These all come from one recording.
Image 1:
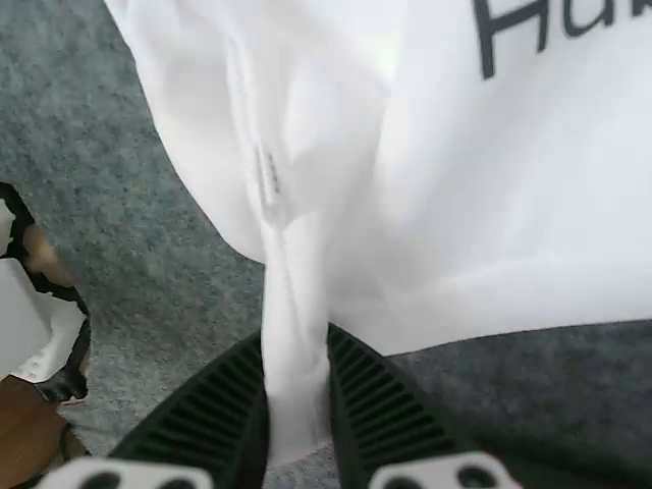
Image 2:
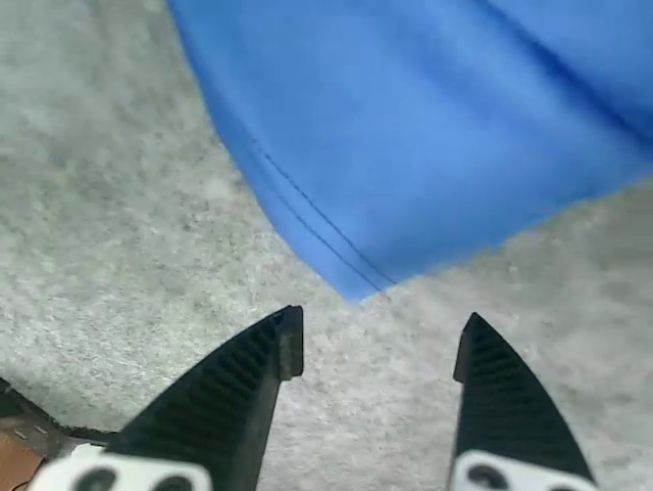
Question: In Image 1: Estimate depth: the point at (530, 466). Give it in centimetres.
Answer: Depth: 17.5 centimeters.

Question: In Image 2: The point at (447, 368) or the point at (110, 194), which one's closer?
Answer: The point at (110, 194) is nearer the lens.

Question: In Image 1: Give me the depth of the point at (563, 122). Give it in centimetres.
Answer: Depth: 12.3 centimeters.

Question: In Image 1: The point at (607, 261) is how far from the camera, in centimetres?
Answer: Estimated at 13.6 centimeters.

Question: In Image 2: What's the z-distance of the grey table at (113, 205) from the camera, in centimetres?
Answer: 15.7 centimeters, roughly.

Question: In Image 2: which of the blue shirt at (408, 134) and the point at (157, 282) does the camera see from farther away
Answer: The point at (157, 282) is more distant.

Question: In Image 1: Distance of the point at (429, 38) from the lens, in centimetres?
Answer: 12.2 centimeters or so.

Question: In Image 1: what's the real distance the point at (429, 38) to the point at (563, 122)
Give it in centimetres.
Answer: Best guess: 4.2 centimeters.

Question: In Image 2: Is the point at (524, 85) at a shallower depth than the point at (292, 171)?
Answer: yes

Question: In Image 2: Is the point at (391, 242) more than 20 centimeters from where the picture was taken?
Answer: no

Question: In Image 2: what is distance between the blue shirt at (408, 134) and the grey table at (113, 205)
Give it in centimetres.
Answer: That's roughly 10.1 centimeters.

